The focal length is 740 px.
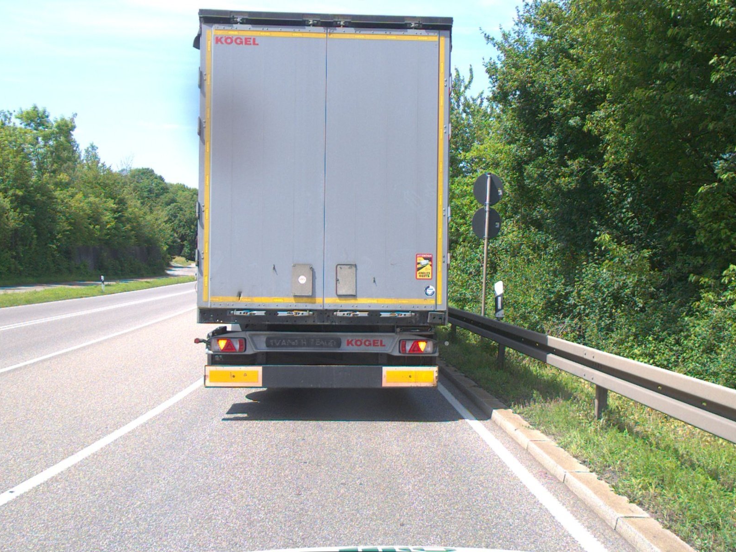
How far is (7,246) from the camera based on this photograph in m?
50.4

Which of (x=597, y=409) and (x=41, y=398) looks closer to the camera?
(x=597, y=409)

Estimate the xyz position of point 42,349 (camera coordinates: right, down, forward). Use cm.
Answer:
(-605, 130, 1372)

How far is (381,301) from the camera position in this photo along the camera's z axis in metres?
7.47

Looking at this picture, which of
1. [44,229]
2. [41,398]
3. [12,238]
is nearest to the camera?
[41,398]

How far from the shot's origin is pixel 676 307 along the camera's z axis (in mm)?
11333

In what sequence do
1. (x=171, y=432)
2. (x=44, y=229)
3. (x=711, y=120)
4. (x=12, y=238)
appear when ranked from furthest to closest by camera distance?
1. (x=44, y=229)
2. (x=12, y=238)
3. (x=711, y=120)
4. (x=171, y=432)

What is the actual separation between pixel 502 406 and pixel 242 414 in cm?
278

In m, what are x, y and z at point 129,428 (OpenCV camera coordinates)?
(-2.29, 1.39, 7.08)

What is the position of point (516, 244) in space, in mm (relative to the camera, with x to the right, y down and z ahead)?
(3903, -807, 19618)

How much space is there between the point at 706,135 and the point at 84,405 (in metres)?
9.39

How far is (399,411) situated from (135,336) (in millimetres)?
10314

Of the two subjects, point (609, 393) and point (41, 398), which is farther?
point (41, 398)

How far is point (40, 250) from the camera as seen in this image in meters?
56.2

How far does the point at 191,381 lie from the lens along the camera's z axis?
999 cm

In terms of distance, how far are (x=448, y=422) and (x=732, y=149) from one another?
4.96 m

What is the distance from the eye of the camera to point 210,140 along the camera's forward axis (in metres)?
7.37

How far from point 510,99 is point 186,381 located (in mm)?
8767

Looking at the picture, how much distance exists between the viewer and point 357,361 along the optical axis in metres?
8.81

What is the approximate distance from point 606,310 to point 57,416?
31.9 ft

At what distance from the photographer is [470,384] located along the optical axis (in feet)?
31.4

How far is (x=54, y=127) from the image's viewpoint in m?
64.2

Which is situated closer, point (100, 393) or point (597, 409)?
point (597, 409)
